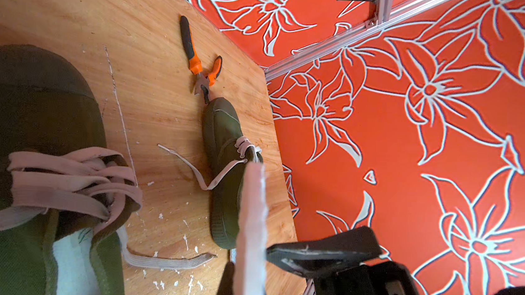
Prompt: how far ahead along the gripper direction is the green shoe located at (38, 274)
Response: 27 mm

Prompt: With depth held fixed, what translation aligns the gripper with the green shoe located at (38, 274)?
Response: left: 133 mm, down: 40 mm

